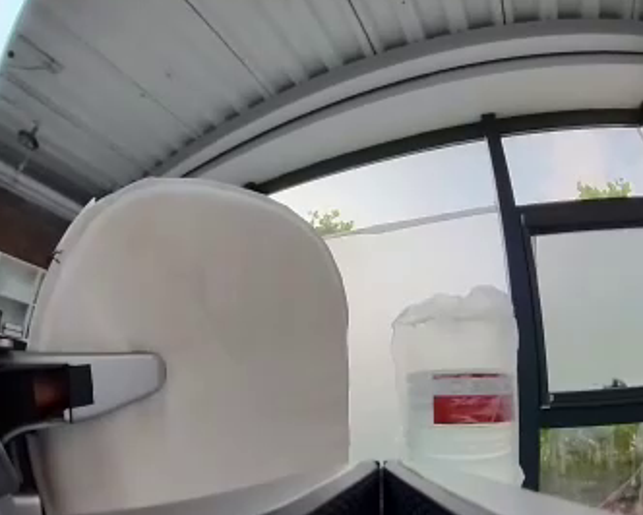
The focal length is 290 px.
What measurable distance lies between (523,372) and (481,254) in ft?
1.823

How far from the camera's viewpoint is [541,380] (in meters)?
0.766

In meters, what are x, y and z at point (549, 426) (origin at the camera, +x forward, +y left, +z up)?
(0.688, -0.770, -0.555)

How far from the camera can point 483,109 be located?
4.542ft

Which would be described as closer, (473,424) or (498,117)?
(473,424)

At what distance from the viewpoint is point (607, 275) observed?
2.736ft

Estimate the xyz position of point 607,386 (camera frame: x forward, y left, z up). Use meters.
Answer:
(0.665, -1.018, -0.418)

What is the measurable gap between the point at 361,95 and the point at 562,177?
1143 mm

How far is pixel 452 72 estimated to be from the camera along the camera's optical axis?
4.340ft

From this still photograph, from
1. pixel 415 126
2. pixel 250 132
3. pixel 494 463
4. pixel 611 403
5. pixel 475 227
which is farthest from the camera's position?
pixel 250 132

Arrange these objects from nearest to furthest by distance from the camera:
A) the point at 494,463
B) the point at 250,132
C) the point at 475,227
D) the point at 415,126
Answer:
the point at 494,463
the point at 475,227
the point at 415,126
the point at 250,132

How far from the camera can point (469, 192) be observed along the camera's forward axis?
1.343 metres

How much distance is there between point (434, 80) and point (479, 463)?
1641 millimetres

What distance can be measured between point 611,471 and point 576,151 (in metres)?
1.507

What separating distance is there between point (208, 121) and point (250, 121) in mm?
468

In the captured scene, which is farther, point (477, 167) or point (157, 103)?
point (157, 103)

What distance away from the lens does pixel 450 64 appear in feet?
4.314

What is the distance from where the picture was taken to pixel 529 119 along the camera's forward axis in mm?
1315

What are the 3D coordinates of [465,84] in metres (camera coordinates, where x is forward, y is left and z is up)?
(1.291, -0.671, 0.901)

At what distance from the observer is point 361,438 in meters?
1.094

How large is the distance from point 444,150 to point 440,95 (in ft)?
0.976

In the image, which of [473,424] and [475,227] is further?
[475,227]

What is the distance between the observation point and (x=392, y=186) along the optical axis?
64.15 inches
